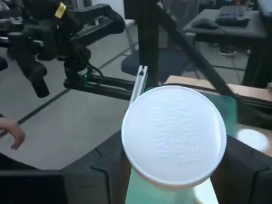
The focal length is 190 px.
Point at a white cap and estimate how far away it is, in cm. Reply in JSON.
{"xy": [173, 136], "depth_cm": 7.6}
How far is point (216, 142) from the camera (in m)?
0.074
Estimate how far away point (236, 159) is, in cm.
6.8
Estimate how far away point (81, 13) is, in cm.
51.9
